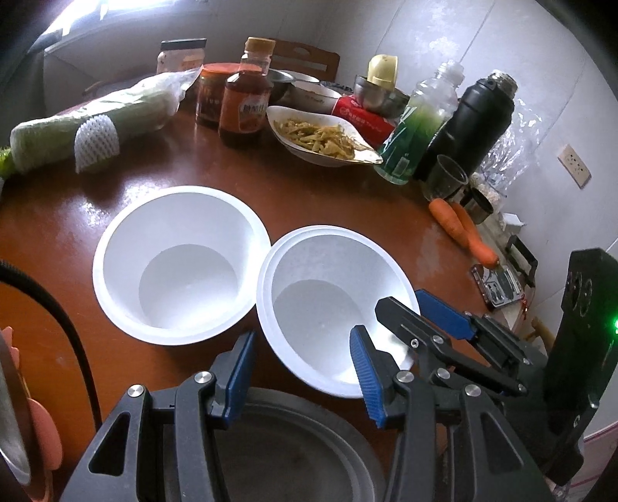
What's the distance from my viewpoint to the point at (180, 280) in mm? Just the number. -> 161
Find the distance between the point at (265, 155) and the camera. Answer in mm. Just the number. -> 285
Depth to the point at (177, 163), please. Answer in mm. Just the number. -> 230
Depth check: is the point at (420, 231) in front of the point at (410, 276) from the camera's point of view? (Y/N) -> N.
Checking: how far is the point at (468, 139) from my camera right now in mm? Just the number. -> 294
